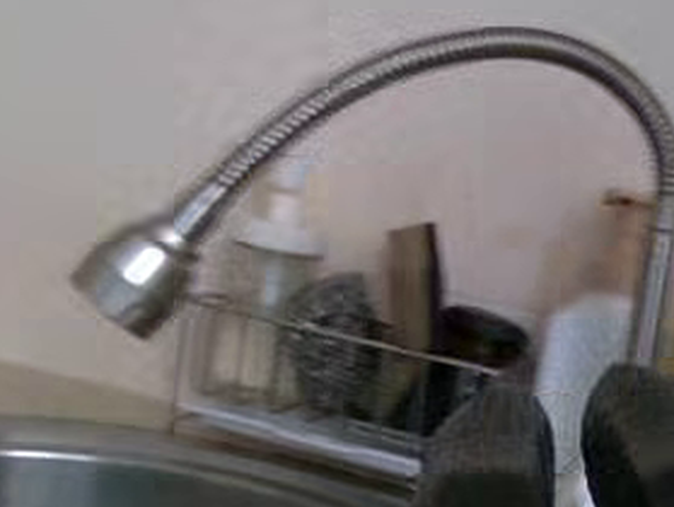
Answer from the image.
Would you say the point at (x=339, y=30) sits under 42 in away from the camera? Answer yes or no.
yes

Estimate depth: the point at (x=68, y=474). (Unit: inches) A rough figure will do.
around 21 in

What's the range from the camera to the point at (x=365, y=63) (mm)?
around 405 mm

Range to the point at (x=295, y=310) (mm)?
around 545 mm

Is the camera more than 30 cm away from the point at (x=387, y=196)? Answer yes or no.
yes

